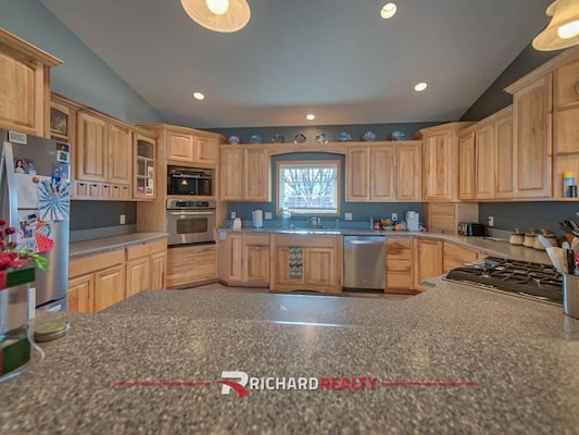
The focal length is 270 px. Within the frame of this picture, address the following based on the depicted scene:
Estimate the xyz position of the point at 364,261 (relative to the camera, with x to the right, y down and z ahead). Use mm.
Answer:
(1070, 619, 3775)

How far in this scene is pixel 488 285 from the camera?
131cm

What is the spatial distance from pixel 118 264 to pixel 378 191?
3.52 m

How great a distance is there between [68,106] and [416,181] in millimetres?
4300

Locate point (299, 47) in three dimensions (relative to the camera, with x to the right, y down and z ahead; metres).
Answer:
(0.12, -1.97, 3.06)

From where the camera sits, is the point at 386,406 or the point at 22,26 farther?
the point at 22,26

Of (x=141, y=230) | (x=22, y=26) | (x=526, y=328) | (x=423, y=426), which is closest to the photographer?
(x=423, y=426)

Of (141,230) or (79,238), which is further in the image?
(141,230)

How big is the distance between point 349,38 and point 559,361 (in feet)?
10.9

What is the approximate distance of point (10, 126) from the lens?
1.83 meters

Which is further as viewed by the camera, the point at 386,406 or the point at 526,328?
the point at 526,328

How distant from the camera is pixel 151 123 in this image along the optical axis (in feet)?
13.9

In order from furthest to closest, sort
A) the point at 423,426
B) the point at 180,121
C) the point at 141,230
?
1. the point at 180,121
2. the point at 141,230
3. the point at 423,426

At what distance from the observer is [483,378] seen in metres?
0.44

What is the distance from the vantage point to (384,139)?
14.4ft

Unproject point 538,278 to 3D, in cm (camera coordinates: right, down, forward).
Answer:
(123, 30, 130)

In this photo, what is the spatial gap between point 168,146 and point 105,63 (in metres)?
1.18

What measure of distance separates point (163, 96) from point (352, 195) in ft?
10.6

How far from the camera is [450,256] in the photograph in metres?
3.24

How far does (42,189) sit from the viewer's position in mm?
1901

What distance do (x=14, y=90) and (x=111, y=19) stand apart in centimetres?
154

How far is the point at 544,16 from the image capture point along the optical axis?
8.40 feet

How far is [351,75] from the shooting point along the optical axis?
3440mm
